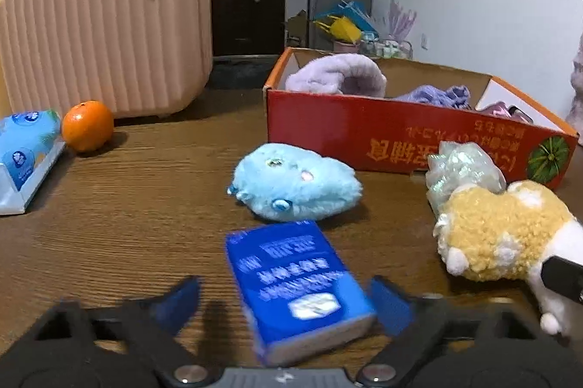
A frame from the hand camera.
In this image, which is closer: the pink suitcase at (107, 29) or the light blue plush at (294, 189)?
the light blue plush

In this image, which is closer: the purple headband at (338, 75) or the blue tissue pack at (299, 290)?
the blue tissue pack

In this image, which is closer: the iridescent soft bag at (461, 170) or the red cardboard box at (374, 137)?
the iridescent soft bag

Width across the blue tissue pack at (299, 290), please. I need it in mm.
55 mm

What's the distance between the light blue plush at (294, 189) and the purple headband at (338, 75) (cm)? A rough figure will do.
11 cm

